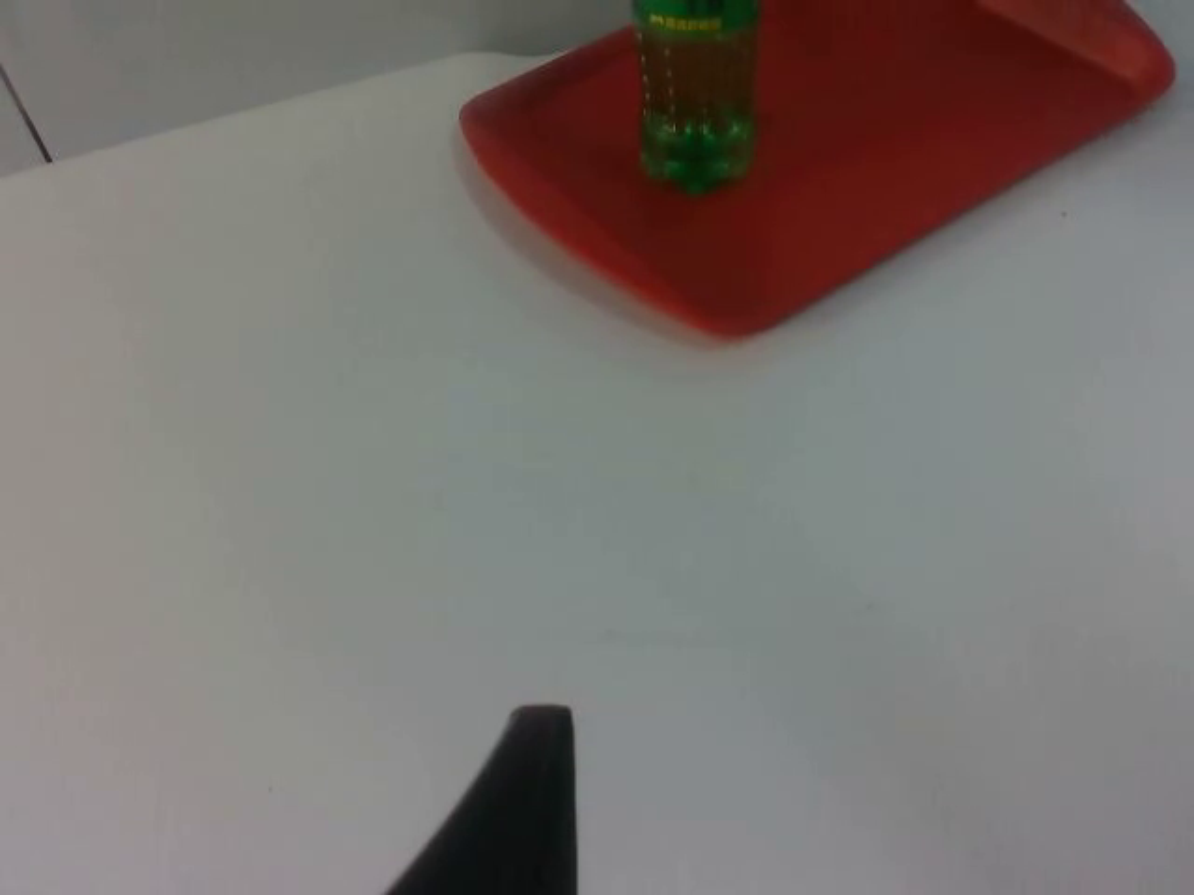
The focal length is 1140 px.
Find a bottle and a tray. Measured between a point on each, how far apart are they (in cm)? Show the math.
Bottle: at (698, 45), depth ≈ 56.4 cm
Tray: at (905, 110), depth ≈ 67.2 cm
Gap across the image ≈ 13.0 cm
Depth gap = 67.2 - 56.4 = 10.8 cm
Total distance = √(gap across the image² + depth gap²) = √(13.0² + 10.8²) = 16.9 cm
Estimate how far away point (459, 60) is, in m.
0.745
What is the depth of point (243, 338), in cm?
58.6
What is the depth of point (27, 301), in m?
0.617
